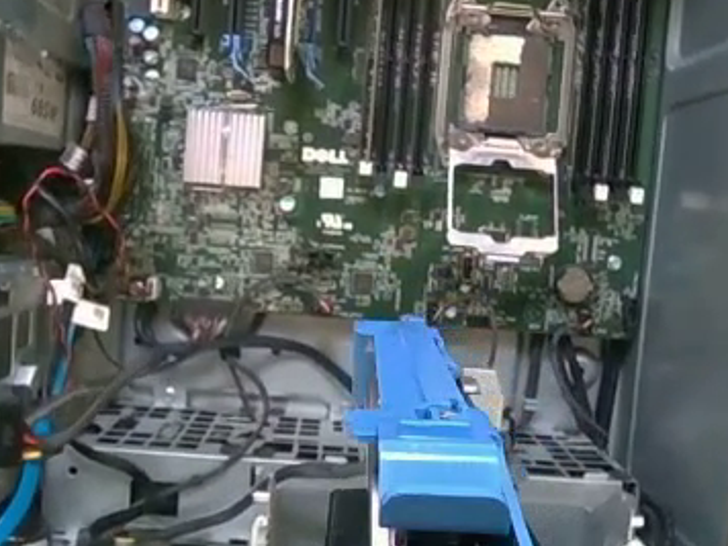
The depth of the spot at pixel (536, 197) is 48 cm.
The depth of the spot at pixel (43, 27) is 39 cm.
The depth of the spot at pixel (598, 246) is 49 cm.
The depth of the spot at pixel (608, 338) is 50 cm.
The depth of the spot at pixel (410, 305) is 48 cm.
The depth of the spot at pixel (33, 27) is 38 cm.
